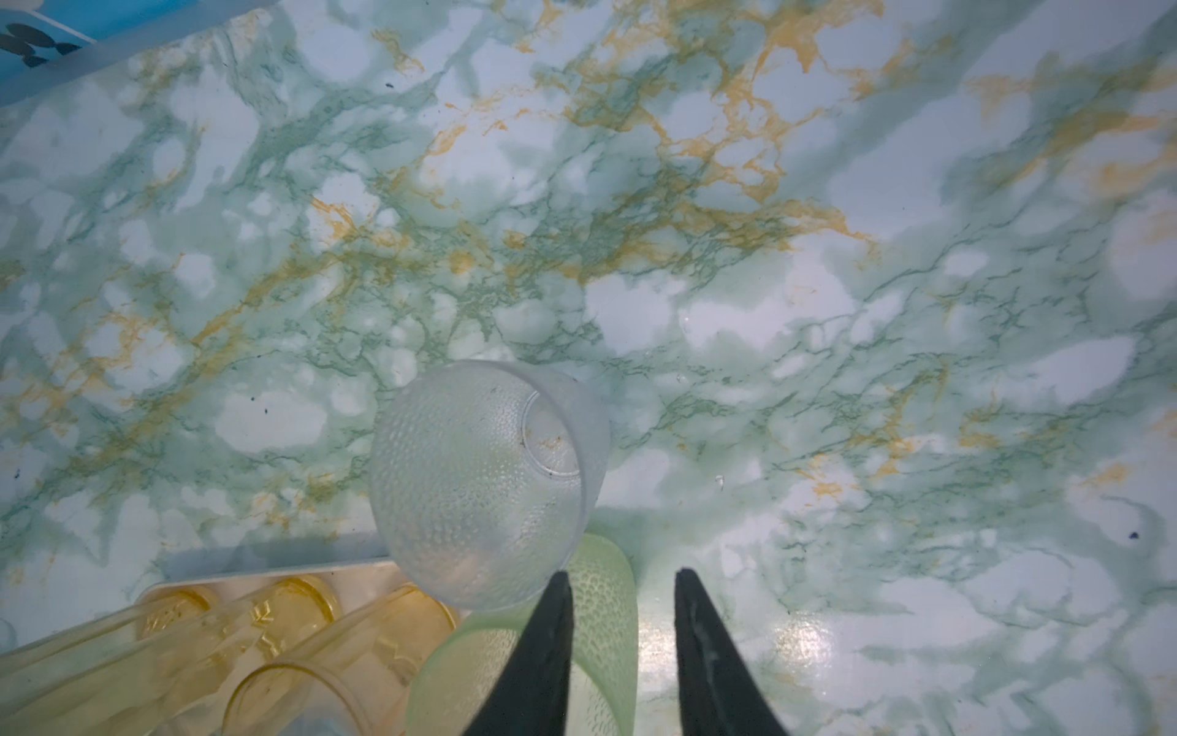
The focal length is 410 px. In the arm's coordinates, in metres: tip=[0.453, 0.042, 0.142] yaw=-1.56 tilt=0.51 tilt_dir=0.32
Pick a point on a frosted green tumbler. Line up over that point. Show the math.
Frosted green tumbler: pixel (460, 673)
Going straight down, the gripper lands at: (656, 462)
Error right in the picture ≈ -0.059 m
Error up in the picture ≈ -0.046 m
Picture right, in the arm's axes = (cos(yaw), sin(yaw)) = (cos(-1.56), sin(-1.56)) = (0.011, -1.000)
Picture up, in the arm's axes = (-sin(yaw), cos(yaw)) = (1.000, 0.011)
Move = error right · picture right + error up · picture up = -0.059 · (0.011, -1.000) + (-0.046) · (1.000, 0.011) = (-0.047, 0.058) m
Target = tip + move = (0.453, 0.042) + (-0.047, 0.058) = (0.406, 0.100) m
Distance to move = √((-0.047)² + 0.058²) = 0.075 m
Lined up before the move (within 0.02 m)? 0.075 ≥ 0.02, so no
